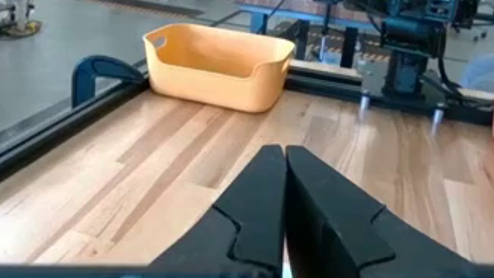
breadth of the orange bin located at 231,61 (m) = 0.19
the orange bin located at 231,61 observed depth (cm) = 77
